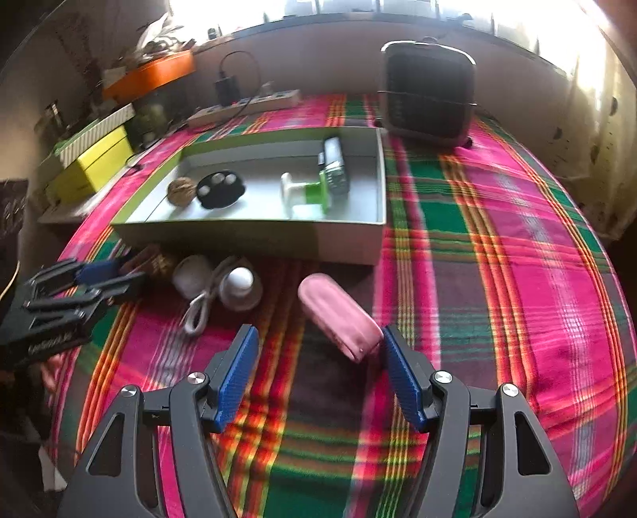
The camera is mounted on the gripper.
The Euclidean distance from the grey heater seen at (x=430, y=96) to the plaid cloth seen at (x=497, y=279) measures 212 mm.
At full length, the pink pouch seen at (x=338, y=315) measures close to 50 mm.
The pink pouch seen at (x=338, y=315) has a width of 21 mm.
The photo places the plaid cloth seen at (x=497, y=279) at a depth of 134 mm.
